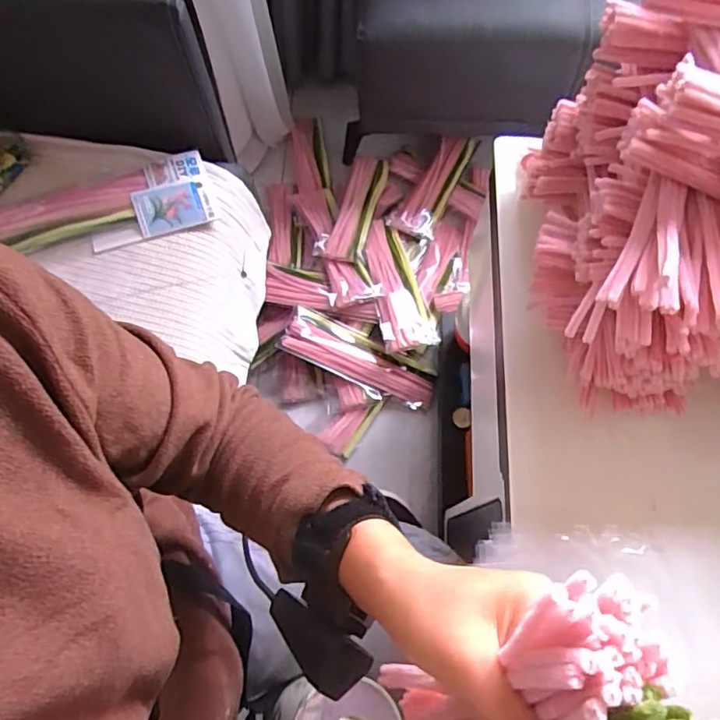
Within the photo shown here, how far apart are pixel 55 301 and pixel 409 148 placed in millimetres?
1137

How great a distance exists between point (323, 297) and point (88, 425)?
77.8cm

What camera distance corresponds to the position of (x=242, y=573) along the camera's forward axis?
1.801ft

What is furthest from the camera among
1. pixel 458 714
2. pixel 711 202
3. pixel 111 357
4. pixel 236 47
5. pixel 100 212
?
pixel 236 47

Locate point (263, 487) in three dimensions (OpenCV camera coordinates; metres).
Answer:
(-0.062, 0.081, 0.349)

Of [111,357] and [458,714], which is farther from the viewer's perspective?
[111,357]

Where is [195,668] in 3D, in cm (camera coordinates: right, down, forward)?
(-12.6, 23.7, 42.0)

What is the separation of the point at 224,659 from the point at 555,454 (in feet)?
1.30

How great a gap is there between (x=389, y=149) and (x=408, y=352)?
52.9cm

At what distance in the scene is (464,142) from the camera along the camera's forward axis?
1.15 m

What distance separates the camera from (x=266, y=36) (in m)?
0.97

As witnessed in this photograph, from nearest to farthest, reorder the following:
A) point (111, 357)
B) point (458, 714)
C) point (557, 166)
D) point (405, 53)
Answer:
point (458, 714)
point (111, 357)
point (557, 166)
point (405, 53)

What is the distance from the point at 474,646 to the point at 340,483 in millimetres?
121

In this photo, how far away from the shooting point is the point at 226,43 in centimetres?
94.1

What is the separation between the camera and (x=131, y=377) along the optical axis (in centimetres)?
30.7

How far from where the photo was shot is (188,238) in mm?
737

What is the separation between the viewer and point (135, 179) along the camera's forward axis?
750 millimetres

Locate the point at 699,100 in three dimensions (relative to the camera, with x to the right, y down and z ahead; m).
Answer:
(0.211, -0.161, 0.339)

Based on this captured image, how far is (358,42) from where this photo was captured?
1129mm

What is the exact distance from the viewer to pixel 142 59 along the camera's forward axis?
2.324 feet

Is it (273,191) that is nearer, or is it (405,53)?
(405,53)

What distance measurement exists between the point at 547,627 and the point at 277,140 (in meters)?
1.28
